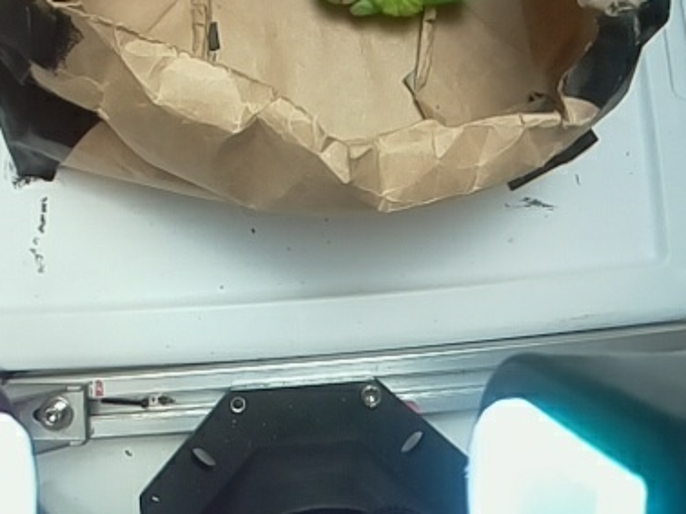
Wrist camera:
Q1. Estimate the distance from the camera to the spot at column 6, row 364. Round it. Say it as you would aloud.
A1. Twenty-nine centimetres.

Q2. please estimate depth for the white lid at column 282, row 269
Round it. Say it as you would aloud.
A2. Thirty-one centimetres.

Q3. In this picture, how far from the camera is the spot at column 15, row 296? Round it. Say it as you would aloud.
A3. Twenty-nine centimetres.

Q4. Range to the spot at column 505, row 35? Round it. Say it as you would aloud.
A4. Thirty-one centimetres.

Q5. How far away does the spot at column 492, row 48 sit from the point where this was shot? Round it. Say it as you would aloud.
A5. Thirty-one centimetres.

Q6. I want to know how far the white lid at column 282, row 269 is from the spot at column 543, row 286. Round it. Say it as you would aloud.
A6. Fourteen centimetres.

Q7. Please determine how far apart the spot at column 492, row 48 and the spot at column 505, row 35 are. Round it. Say it as you would aloud.
A7. One centimetre.

Q8. The spot at column 450, row 389 is how far from the camera? Round it. Say it as you would aloud.
A8. Thirty-three centimetres.

